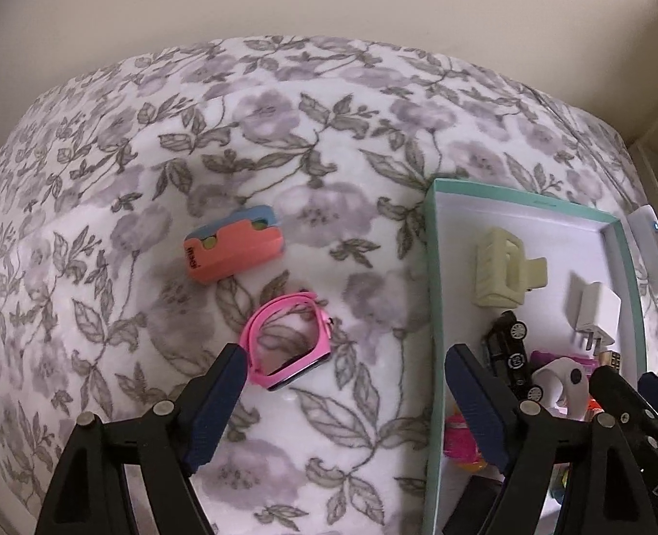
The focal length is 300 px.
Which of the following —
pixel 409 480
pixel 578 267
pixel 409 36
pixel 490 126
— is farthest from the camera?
pixel 409 36

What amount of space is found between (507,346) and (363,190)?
0.157 m

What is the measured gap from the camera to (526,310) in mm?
193

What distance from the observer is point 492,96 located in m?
0.285

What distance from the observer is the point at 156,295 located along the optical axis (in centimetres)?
20.0

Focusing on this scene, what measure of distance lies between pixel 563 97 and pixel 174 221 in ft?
1.855

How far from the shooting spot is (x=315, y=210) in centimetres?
22.3

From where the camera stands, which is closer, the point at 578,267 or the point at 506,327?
the point at 506,327

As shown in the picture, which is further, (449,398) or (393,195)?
(393,195)

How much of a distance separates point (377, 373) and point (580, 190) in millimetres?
305

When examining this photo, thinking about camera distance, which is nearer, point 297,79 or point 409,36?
point 297,79

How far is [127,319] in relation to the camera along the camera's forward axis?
0.192m

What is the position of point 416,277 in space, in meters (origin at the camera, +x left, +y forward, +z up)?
(-0.062, 0.206, -0.007)

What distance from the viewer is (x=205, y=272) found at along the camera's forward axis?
18.8 cm

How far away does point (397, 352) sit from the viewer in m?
0.188

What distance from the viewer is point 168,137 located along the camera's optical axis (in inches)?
10.01

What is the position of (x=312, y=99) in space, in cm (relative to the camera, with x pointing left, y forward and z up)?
(1.9, 26.6, 17.0)

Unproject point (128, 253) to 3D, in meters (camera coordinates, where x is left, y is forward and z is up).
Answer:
(0.172, 0.212, 0.012)

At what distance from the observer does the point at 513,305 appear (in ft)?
0.582

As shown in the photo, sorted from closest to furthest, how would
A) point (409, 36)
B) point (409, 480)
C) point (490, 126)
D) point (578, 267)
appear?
point (409, 480), point (578, 267), point (490, 126), point (409, 36)

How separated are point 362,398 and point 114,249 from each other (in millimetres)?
237

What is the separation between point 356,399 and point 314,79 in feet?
1.029

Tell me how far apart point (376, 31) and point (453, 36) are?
4.27 inches
